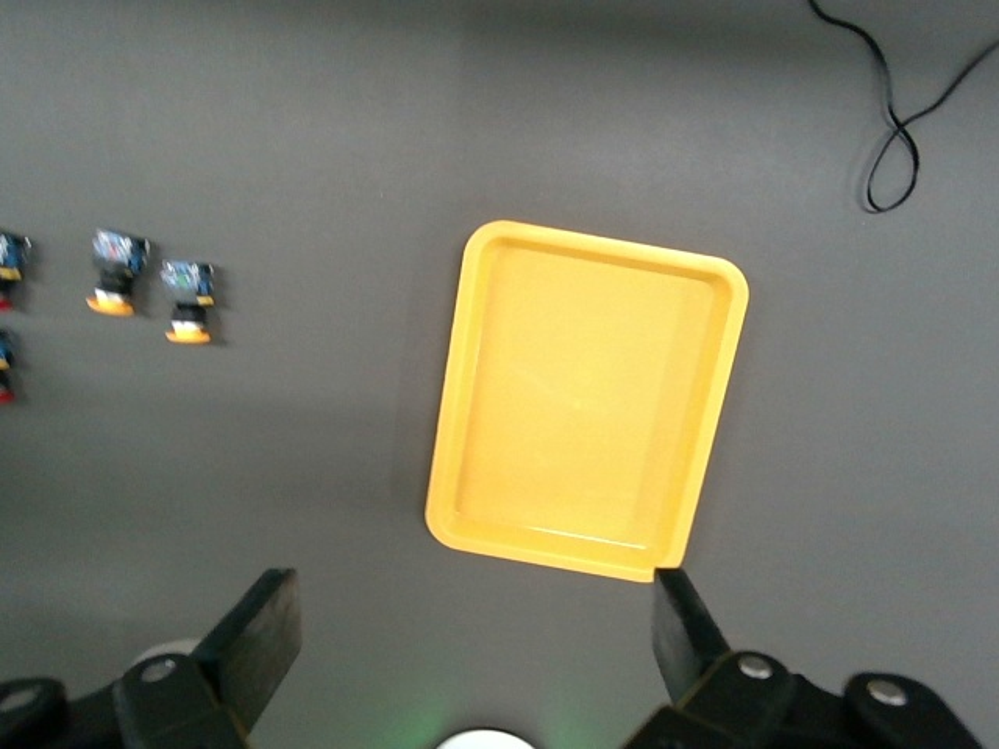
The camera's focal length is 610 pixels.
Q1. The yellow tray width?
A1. Approximately 268 millimetres

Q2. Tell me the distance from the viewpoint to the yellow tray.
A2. Approximately 609 millimetres

